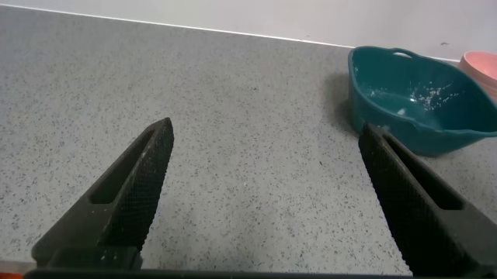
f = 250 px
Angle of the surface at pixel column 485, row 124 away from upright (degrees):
11°
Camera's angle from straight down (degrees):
45°
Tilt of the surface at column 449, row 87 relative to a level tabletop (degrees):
72°
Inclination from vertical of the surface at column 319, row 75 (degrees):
90°
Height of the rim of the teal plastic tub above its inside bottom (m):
0.075 m
